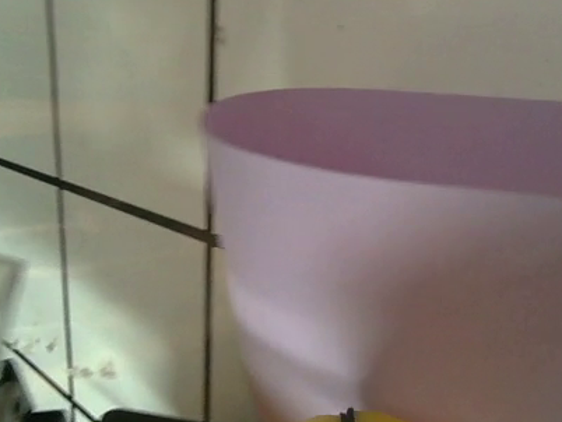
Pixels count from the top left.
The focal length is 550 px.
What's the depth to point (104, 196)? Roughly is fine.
About 21 cm
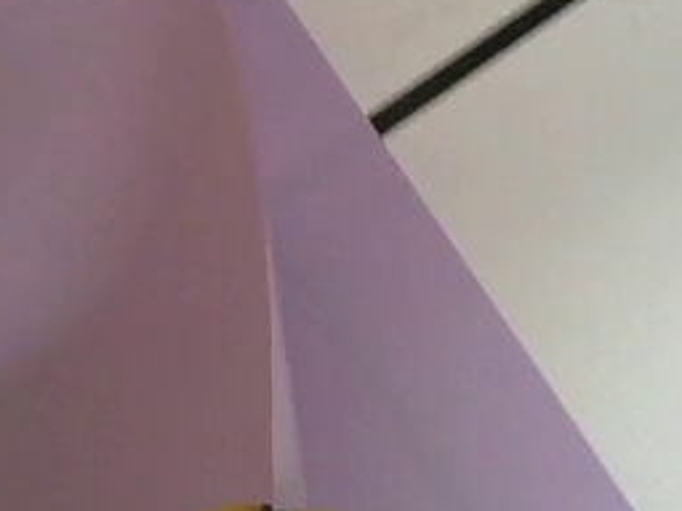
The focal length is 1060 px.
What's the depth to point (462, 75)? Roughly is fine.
About 16 cm
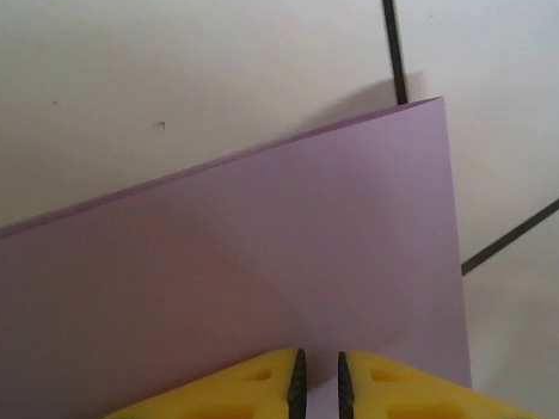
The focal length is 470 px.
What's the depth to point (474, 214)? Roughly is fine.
About 13 cm
